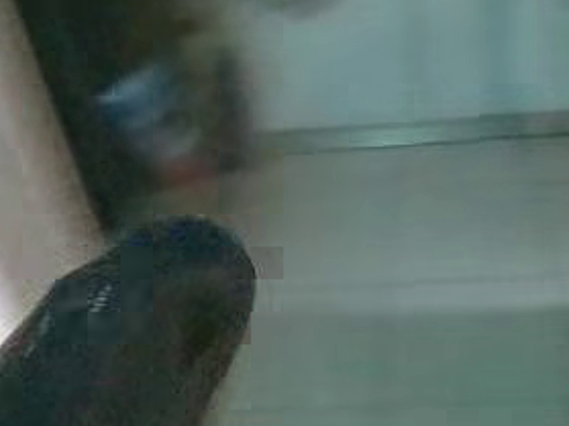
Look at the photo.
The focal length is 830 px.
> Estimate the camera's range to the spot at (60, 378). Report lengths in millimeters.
69
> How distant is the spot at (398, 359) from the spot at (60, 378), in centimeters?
88.2
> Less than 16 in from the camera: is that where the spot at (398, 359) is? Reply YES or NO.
NO
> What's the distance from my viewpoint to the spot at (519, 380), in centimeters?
88.1
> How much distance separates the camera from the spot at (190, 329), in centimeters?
8.5
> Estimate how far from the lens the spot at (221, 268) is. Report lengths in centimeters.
9.2
